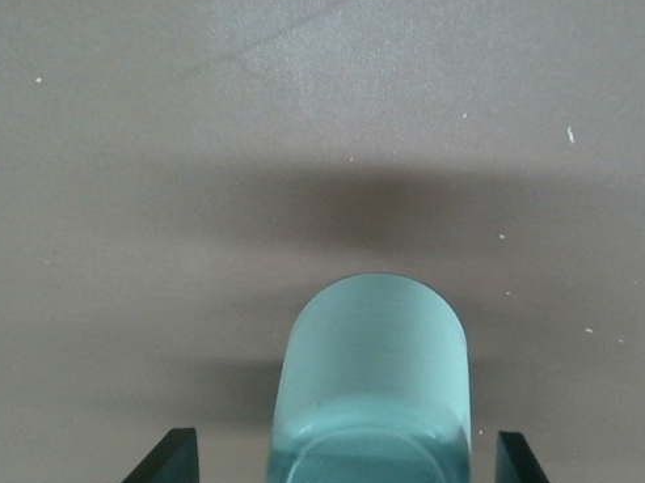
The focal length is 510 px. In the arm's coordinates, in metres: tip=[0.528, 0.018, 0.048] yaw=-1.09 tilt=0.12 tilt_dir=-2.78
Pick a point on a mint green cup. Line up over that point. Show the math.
Mint green cup: at (370, 457)
Spot straight below the gripper: (352, 444)
Error right in the image ≈ 0.008 m
Error up in the image ≈ 0.021 m, after correcting for the viewing angle (in raw pixels, the point is below the landing spot)
Image right, in the arm's axes = (cos(yaw), sin(yaw)) = (cos(-1.09), sin(-1.09)) = (0.462, -0.887)
Image up, in the arm's axes = (-sin(yaw), cos(yaw)) = (0.887, 0.462)
Move = error right * image right + error up * image up = 0.008 * (0.462, -0.887) + 0.021 * (0.887, 0.462) = (0.022, 0.003) m
Goal = tip + move = (0.528, 0.018) + (0.022, 0.003) = (0.550, 0.021) m
Distance to move = sqrt(0.022^2 + 0.003^2) = 0.022 m
Already lined up (within 0.02 m)? 0.022 >= 0.02, so no
